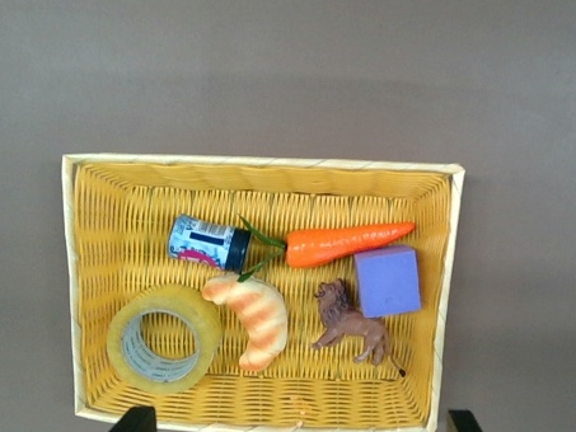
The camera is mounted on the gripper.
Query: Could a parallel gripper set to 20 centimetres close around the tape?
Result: yes
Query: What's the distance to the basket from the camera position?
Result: Looks like 54.0 centimetres.
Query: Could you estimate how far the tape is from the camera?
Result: Somewhere near 53.6 centimetres.
